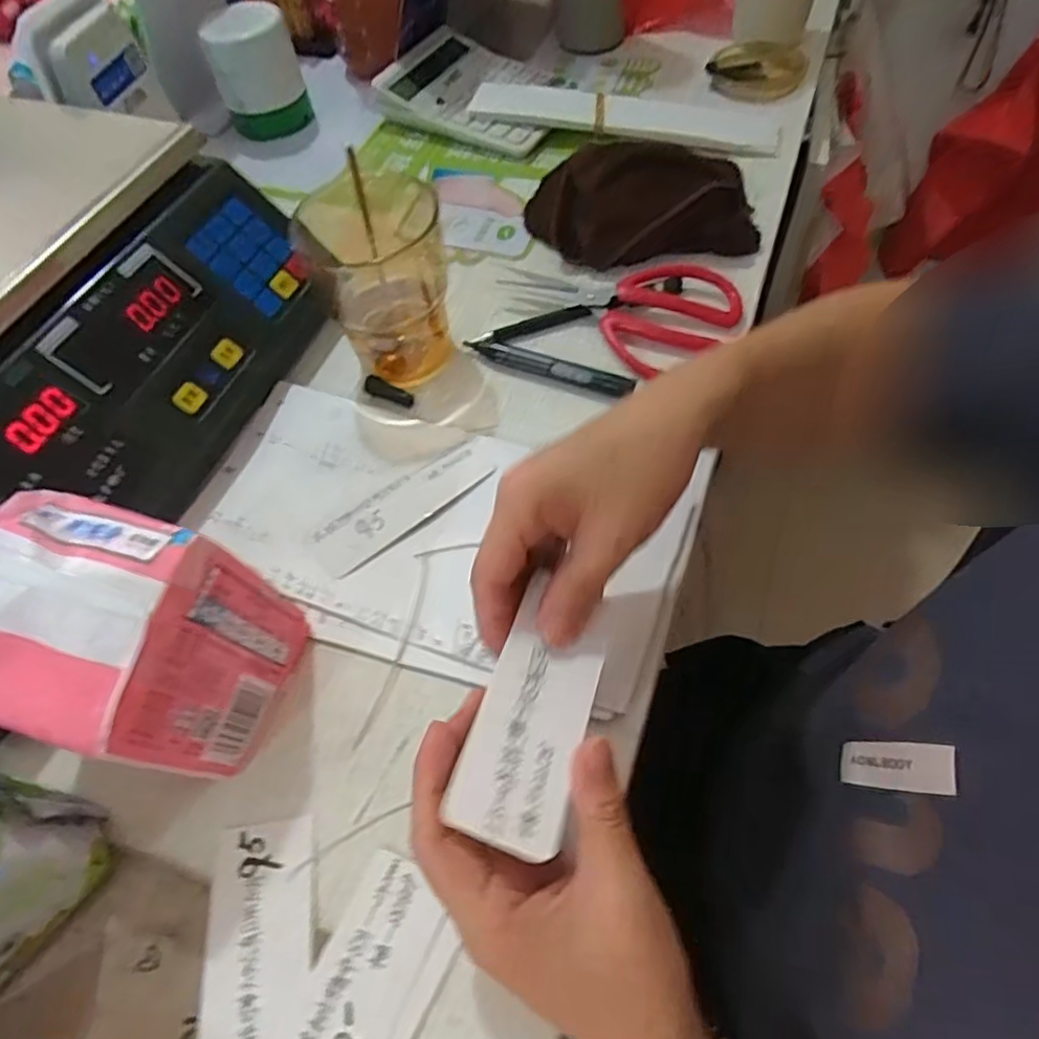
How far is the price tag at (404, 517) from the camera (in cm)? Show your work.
Edges: (317, 563), (493, 449)
True size across the line of sight ~ 12.2 cm
Size in pixels = sqrt((493 - 317)**2 + (563 - 449)**2) = 210 px
Focal length ~ 670 px
Distance from the camera = focal length * true size / size in pixels = 670 * 12.2 / 210 = 38.9 cm
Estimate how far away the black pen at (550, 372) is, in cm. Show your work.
Edges: (464, 343), (632, 391)
True size across the line of sight ~ 11.3 cm
Size in pixels = sqrt((632 - 464)**2 + (391 - 343)**2) = 175 px
Distance from the camera = focal length * true size / size in pixels = 670 * 11.3 / 175 = 43.3 cm
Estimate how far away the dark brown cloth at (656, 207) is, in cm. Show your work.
Edges: (523, 218), (746, 193)
True size across the line of sight ~ 16.0 cm
Size in pixels = sqrt((746 - 523)**2 + (218 - 193)**2) = 224 px
Distance from the camera = focal length * true size / size in pixels = 670 * 16.0 / 224 = 47.9 cm
